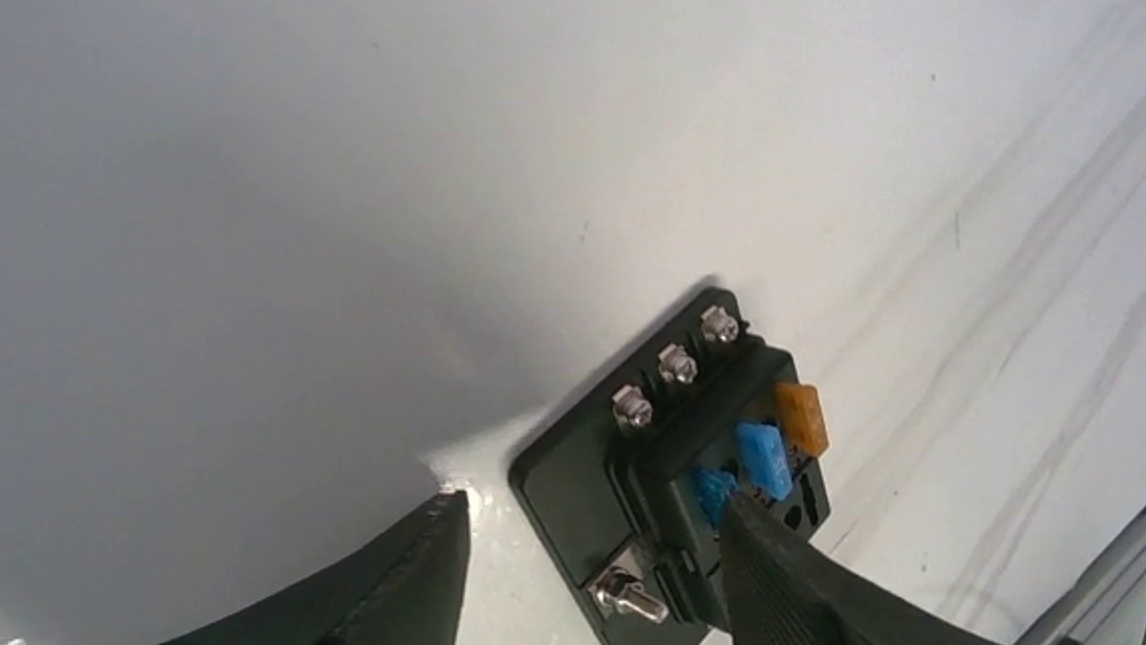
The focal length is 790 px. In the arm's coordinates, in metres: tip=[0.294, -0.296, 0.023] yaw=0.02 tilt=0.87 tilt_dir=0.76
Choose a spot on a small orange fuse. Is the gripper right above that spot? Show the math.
Small orange fuse: pixel (800, 409)
Where the gripper would land: (520, 481)
Offset right in the picture ≈ 0.060 m
Offset up in the picture ≈ 0.008 m
Picture right, in the arm's axes = (cos(yaw), sin(yaw)) = (cos(0.02), sin(0.02)) = (1.000, 0.020)
Picture up, in the arm's axes = (-sin(yaw), cos(yaw)) = (-0.020, 1.000)
Move = offset right · picture right + offset up · picture up = 0.060 · (1.000, 0.020) + 0.008 · (-0.020, 1.000) = (0.060, 0.009) m
New position = tip + move = (0.294, -0.296) + (0.060, 0.009) = (0.354, -0.287) m
Distance to move = √(0.060² + 0.009²) = 0.061 m
Lined up (within 0.02 m)? 0.061 ≥ 0.02, so no
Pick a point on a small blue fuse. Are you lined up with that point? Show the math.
Small blue fuse: pixel (764, 459)
Where the gripper would land: (520, 481)
Offset right in the picture ≈ 0.047 m
Offset up in the picture ≈ 0.000 m
Picture right, in the arm's axes = (cos(yaw), sin(yaw)) = (cos(0.02), sin(0.02)) = (1.000, 0.020)
Picture up, in the arm's axes = (-sin(yaw), cos(yaw)) = (-0.020, 1.000)
Move = offset right · picture right + offset up · picture up = 0.047 · (1.000, 0.020) + 0.000 · (-0.020, 1.000) = (0.047, 0.001) m
New position = tip + move = (0.294, -0.296) + (0.047, 0.001) = (0.341, -0.295) m
Distance to move = √(0.047² + 0.001²) = 0.047 m
Lined up (within 0.02 m)? 0.047 ≥ 0.02, so no
